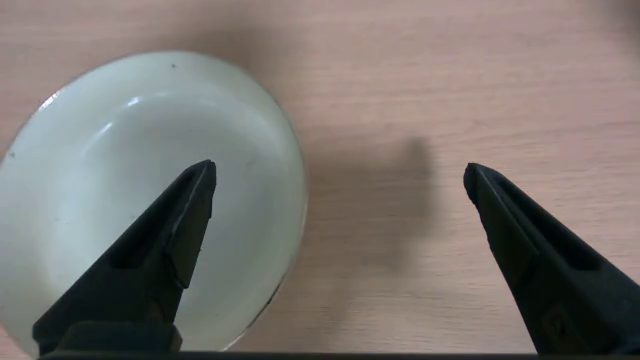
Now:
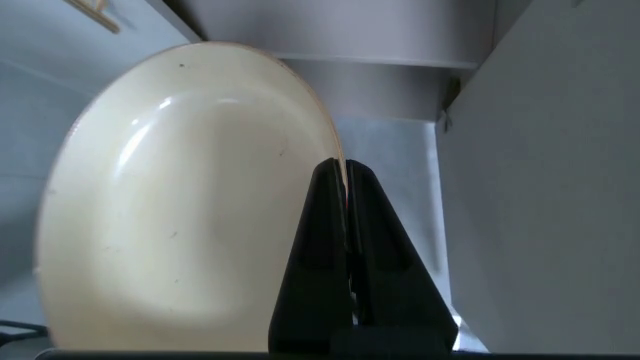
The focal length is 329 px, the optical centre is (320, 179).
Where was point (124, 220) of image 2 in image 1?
out of view
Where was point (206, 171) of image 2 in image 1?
out of view
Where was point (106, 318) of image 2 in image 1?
out of view
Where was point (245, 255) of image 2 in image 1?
out of view
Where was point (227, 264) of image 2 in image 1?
out of view
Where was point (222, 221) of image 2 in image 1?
out of view
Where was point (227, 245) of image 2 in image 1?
out of view
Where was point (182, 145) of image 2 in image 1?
out of view
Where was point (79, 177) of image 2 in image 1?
out of view
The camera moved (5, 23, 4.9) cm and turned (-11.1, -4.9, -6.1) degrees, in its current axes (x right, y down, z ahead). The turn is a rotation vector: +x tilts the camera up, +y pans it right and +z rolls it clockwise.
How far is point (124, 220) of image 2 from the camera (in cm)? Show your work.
In image 1: out of view, so can't triangulate
Depth by eye ≈ 18.0 cm
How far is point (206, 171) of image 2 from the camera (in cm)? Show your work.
In image 1: out of view, so can't triangulate
Depth by eye ≈ 18.2 cm
